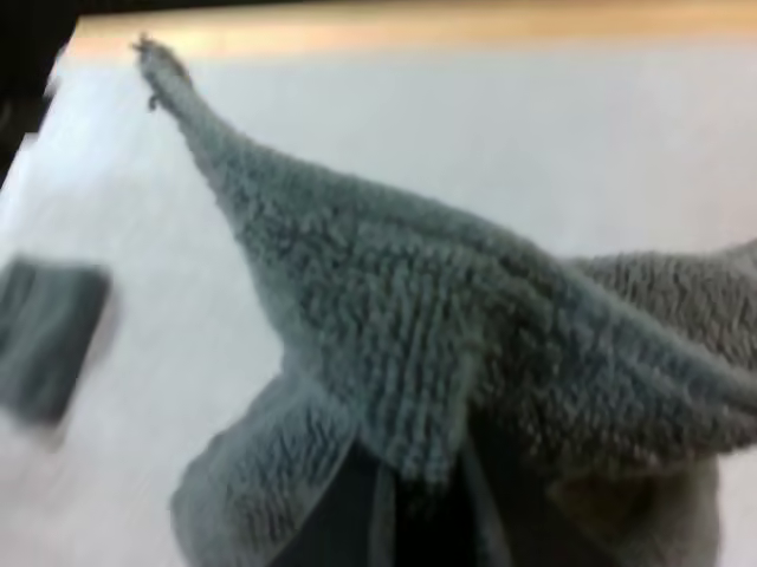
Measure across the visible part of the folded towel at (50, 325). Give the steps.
Real size ≈ 14.6 cm
Opposite edges: (41, 423), (57, 264)
Size in pixels = √((57 - 41)² + (423 - 264)²) = 160 px
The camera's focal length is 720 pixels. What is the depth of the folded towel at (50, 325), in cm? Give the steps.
Distance from the camera = focal length · real size / size in pixels = 720 · 14.6 / 160 = 65.7 cm
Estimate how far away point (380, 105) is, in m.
0.606
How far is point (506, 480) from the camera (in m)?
0.084
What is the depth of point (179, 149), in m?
0.690
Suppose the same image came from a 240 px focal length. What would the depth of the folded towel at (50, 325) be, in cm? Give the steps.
Distance from the camera = focal length · real size / size in pixels = 240 · 14.6 / 160 = 21.9 cm
